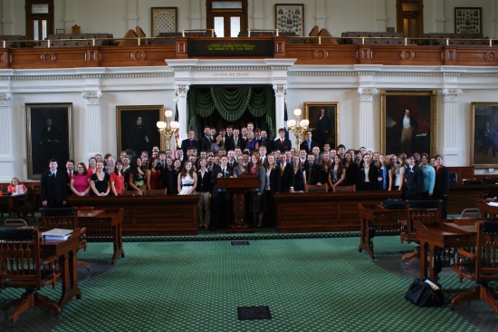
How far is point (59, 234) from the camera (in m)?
5.801
